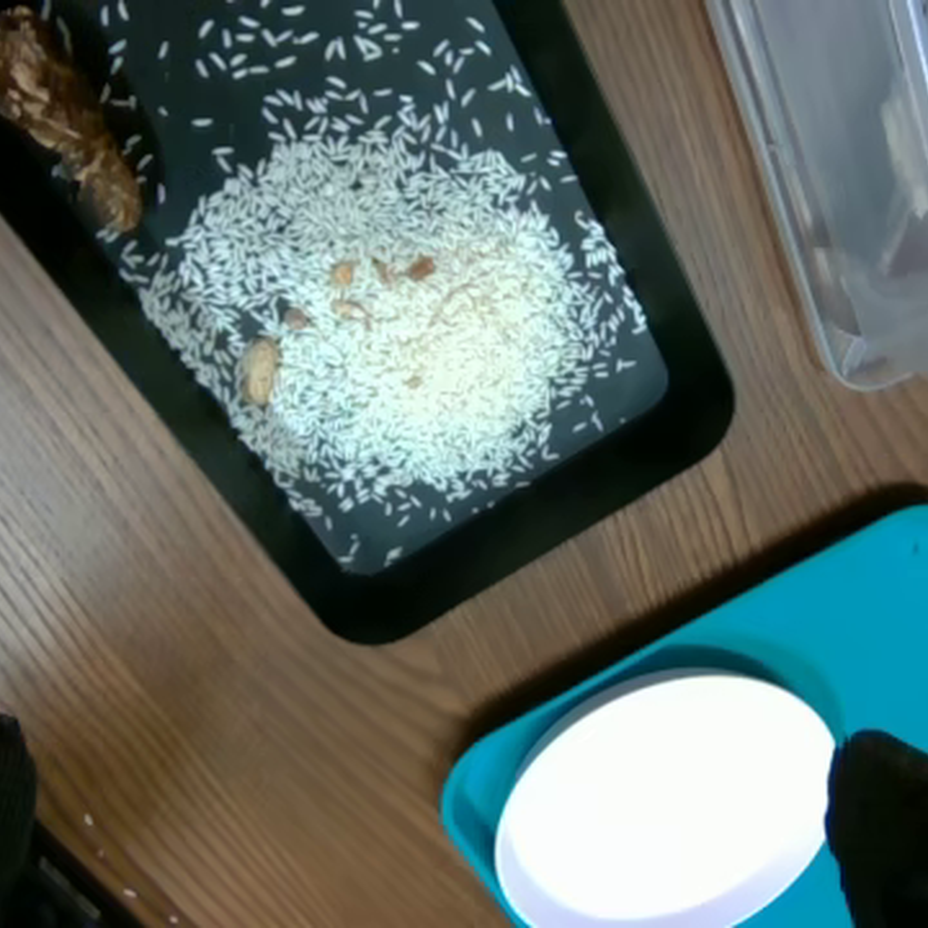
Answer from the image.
In the tool frame, the white bowl at (658,836) is offset from the fingertips by 4.8 inches right, 12.2 inches down and 9.9 inches forward.
With respect to the fingers, the black tray at (377,607) is located on the left.
The teal tray at (877,630) lies roughly 16.2 inches from the fingertips.
The image puts the black tray at (377,607) at a depth of 14.3 inches.
